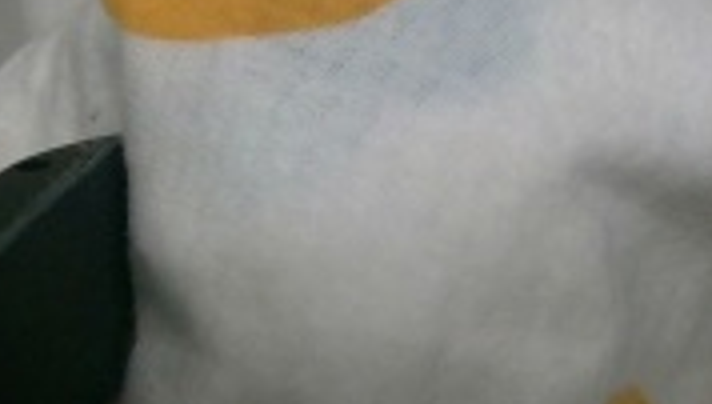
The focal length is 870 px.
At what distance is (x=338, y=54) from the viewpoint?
0.09 m

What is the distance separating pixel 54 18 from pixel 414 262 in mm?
98

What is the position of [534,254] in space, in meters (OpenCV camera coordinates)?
(0.017, 0.005, 0.084)

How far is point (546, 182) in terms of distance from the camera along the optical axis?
0.274 feet

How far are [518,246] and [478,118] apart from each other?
1.3 cm

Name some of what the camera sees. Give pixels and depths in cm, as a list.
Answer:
- white cloth (434, 254): 8.1 cm

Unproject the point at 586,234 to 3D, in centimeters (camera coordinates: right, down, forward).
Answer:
(2.3, 0.3, 8.5)

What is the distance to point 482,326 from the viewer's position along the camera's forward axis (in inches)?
3.26

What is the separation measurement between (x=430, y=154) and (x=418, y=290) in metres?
0.01

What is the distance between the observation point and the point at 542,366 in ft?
0.28

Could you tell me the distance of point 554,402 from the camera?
0.277 ft

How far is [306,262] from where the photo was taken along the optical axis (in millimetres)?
81

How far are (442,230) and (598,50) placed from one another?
2.4 centimetres

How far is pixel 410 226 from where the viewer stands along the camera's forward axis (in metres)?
0.08

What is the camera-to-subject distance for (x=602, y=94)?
8.5 cm
